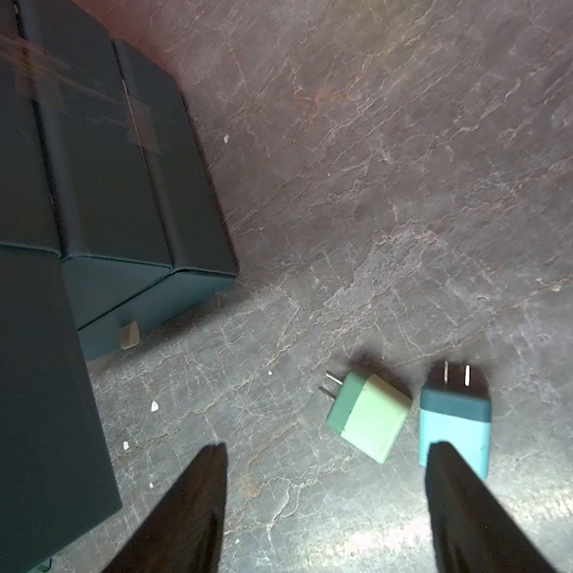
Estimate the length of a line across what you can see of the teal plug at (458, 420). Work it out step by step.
Real span ≈ 4.0 cm
Opposite edges: (419, 418), (490, 422)
Apparent span = sqrt((490 - 419)^2 + (422 - 418)^2) = 71 px
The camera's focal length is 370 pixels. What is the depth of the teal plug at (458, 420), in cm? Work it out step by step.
Distance from the camera = focal length * real span / apparent span = 370 * 4.0 / 71 = 20.8 cm
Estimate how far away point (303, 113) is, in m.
0.32
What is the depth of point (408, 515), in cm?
25.3
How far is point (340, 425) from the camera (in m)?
0.25
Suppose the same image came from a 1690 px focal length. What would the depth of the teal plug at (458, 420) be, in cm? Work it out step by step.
Distance from the camera = focal length * real span / apparent span = 1690 * 4.0 / 71 = 95.2 cm
